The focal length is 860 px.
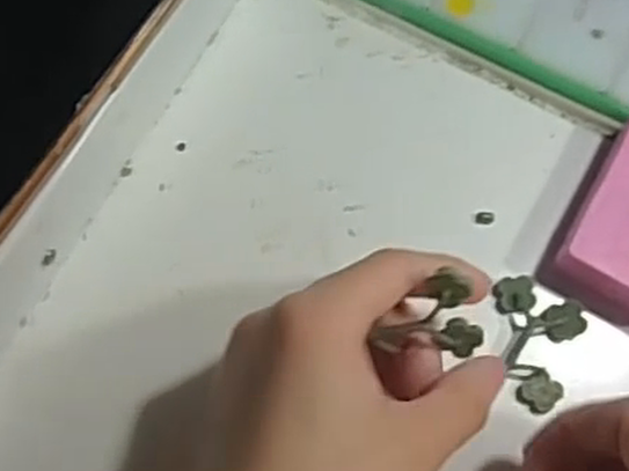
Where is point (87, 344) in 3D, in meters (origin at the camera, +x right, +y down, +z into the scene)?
(-0.081, 0.039, 0.297)

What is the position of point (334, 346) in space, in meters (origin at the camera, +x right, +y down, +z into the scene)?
(0.005, 0.030, 0.231)

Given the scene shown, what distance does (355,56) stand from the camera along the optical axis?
0.35 meters

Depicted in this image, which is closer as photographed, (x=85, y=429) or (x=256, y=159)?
(x=85, y=429)

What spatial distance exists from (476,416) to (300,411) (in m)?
0.06

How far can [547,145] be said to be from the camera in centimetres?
33.8

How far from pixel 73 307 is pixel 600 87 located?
0.710 feet

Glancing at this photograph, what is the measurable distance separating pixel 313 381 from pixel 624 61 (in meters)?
0.20

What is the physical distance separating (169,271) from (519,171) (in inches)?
5.41

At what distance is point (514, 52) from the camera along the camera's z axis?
0.34m

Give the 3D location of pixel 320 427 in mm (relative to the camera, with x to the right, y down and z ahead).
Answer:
(1, 50, 224)

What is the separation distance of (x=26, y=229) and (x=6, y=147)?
27 millimetres

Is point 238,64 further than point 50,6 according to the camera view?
Yes

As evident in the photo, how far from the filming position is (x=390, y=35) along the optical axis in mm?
351

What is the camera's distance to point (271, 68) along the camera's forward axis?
1.123ft

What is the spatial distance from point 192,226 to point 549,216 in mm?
133

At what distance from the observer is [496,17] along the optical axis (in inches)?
13.71

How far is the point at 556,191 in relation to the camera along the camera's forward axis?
0.33 meters

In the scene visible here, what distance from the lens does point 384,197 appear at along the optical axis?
32.5 cm

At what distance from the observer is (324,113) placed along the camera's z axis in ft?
1.10
